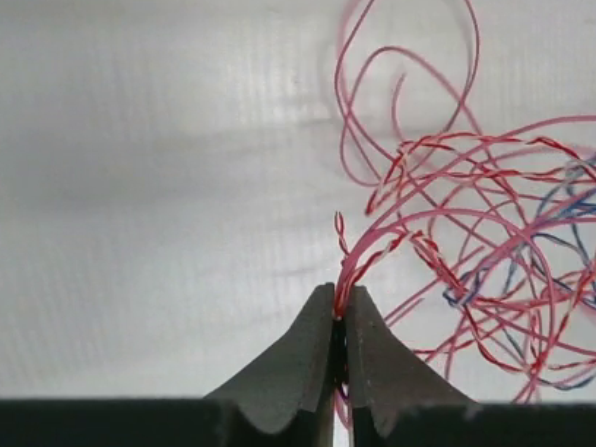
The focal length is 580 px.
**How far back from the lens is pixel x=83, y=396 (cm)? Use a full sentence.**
In camera coordinates, pixel x=83, y=396 has a depth of 22.7 centimeters.

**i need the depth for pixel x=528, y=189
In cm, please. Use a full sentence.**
Looking through the camera, pixel x=528, y=189 is about 25.3 centimeters away.

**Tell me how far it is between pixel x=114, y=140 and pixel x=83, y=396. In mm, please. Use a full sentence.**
The direct distance between pixel x=114, y=140 and pixel x=83, y=396 works out to 101 millimeters.

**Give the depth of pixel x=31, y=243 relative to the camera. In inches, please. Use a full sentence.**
Relative to the camera, pixel x=31, y=243 sits at a depth of 8.2 inches.

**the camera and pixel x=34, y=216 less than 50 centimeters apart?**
yep

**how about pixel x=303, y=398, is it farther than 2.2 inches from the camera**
yep

